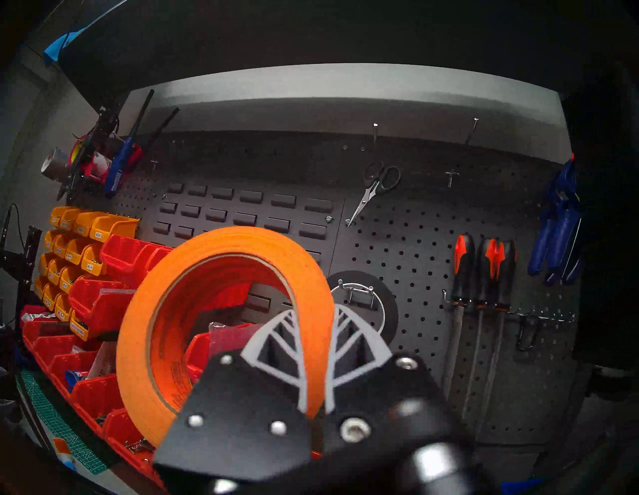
how far away is the orange tape roll at pixel (138, 345) from the black tape roll at pixel (387, 300)
25.3 centimetres
Tell me the distance from the viewpoint to the orange tape roll at pixel (138, 345).
9.9 centimetres
Which one is closer up, the pegboard at pixel (414, 249) or the black tape roll at pixel (387, 300)?
the black tape roll
Depth to the point at (95, 133), please.
51.2 centimetres
Camera distance of the point at (506, 181)?
38.4 centimetres
The point at (263, 157) from the pegboard at pixel (414, 249), distance?
35.8 centimetres
